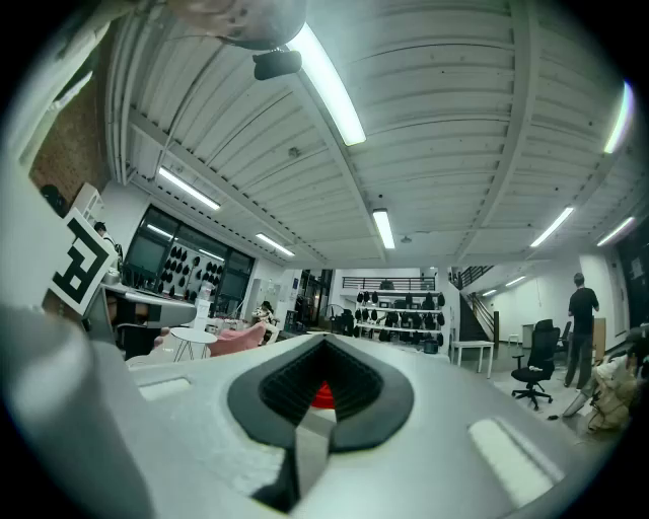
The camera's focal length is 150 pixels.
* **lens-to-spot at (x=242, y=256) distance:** 4.77 m.
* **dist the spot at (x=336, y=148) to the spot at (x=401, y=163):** 0.81 m.
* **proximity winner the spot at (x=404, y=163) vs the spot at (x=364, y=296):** The spot at (x=404, y=163).
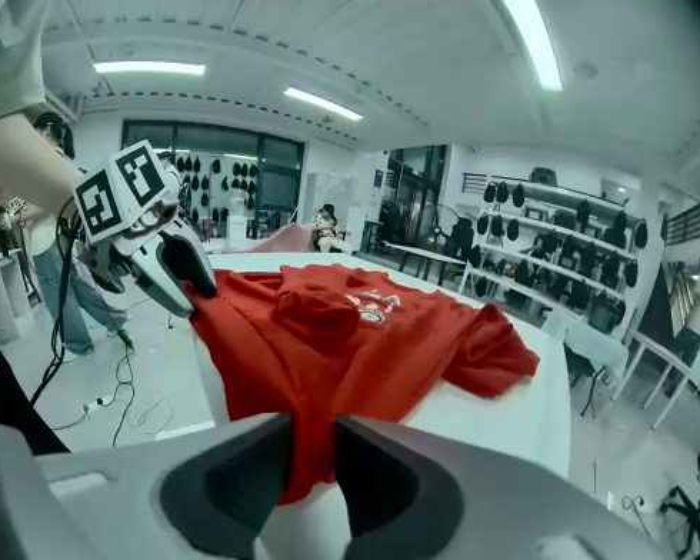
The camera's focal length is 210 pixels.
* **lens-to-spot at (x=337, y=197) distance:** 4.53 m.
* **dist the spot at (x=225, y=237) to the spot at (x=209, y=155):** 1.64 m.
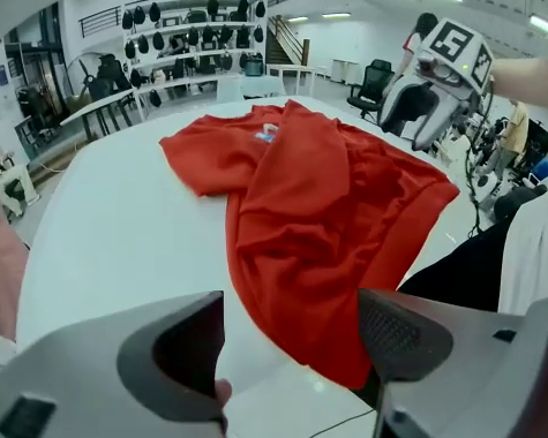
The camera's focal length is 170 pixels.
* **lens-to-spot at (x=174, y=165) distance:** 0.25 m.
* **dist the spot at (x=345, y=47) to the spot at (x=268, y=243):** 6.85 m.
